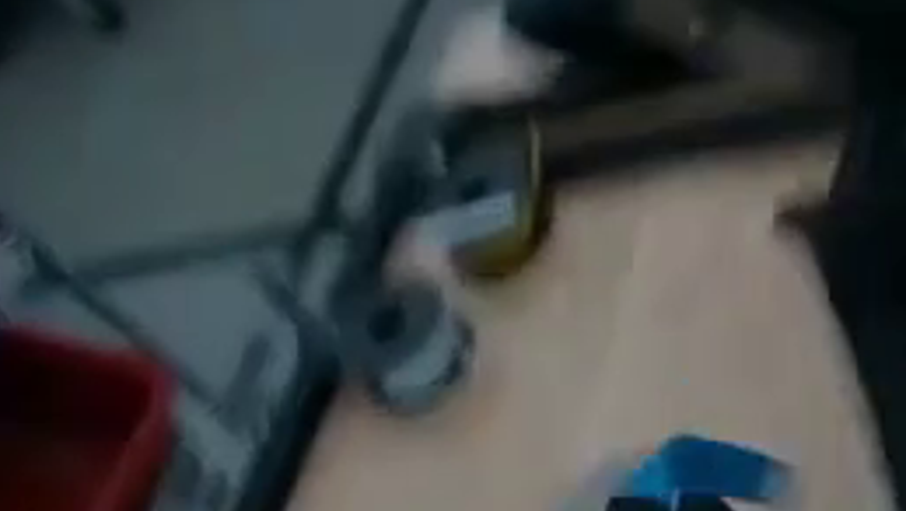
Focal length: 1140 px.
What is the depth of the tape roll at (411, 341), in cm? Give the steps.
True span ≈ 5.9 cm
Edge pixels: (364, 385), (446, 304)
Span in pixels = √((446 − 364)² + (385 − 304)²) = 115 px
Depth = focal length × true span / span in pixels = 1140 × 5.9 / 115 = 58.5 cm
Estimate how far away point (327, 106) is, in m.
2.281
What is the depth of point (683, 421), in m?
0.505
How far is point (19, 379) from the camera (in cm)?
139.0
